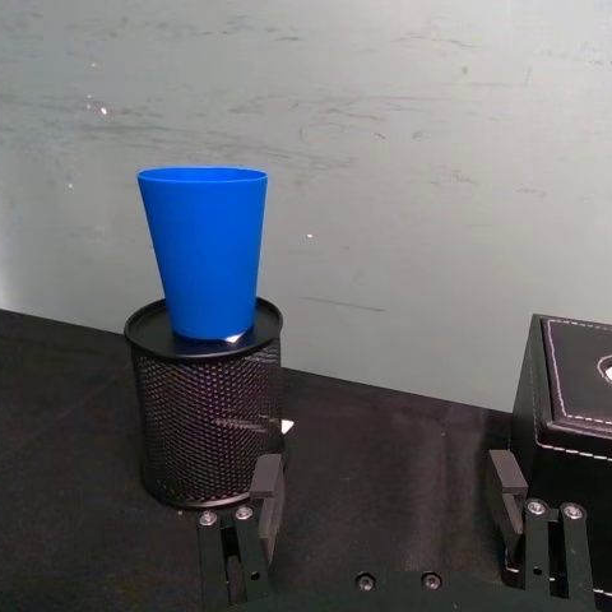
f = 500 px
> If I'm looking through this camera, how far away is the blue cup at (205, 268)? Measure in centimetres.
About 23.8 centimetres.
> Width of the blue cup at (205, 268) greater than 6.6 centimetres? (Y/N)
N.
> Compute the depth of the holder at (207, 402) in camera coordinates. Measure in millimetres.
About 249 millimetres.
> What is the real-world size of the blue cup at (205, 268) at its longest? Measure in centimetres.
About 9.2 centimetres.
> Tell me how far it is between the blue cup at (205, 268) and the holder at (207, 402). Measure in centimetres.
About 6.7 centimetres.
